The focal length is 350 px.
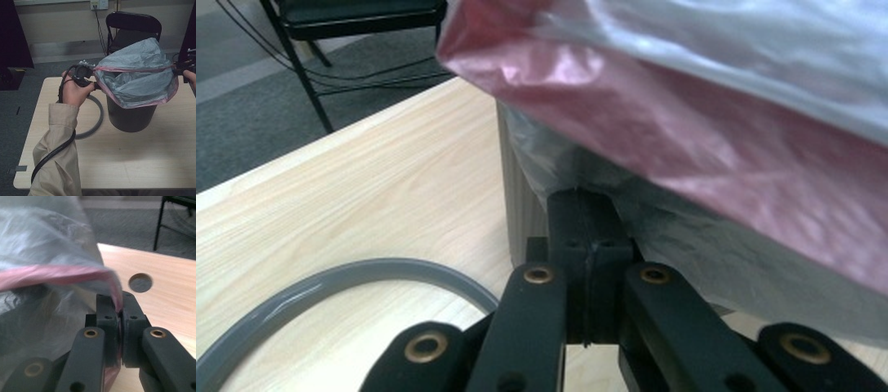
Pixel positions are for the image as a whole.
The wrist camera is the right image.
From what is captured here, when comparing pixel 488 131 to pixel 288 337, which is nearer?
pixel 288 337

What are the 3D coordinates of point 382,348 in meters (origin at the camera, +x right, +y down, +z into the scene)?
(-0.124, 0.120, 0.275)

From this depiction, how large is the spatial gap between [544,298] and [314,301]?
0.958ft

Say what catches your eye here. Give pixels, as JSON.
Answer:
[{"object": "pink band", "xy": [685, 139]}]

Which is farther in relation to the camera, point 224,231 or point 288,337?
point 224,231

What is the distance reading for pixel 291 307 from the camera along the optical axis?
0.900 ft

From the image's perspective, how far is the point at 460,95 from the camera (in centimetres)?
43.1

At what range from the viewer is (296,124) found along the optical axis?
3.832 feet

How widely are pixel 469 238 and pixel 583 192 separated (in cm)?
23.5

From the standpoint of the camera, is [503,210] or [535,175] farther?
[503,210]

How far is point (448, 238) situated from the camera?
1.085 ft

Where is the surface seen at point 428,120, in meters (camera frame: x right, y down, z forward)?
(-0.129, -0.086, 0.404)

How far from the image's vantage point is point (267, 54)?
132.0cm

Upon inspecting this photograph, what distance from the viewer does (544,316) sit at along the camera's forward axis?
2.43 inches

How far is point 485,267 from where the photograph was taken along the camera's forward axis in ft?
1.048

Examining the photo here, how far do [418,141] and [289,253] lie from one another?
0.161 metres

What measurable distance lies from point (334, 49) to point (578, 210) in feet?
5.309

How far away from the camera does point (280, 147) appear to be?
43.94 inches
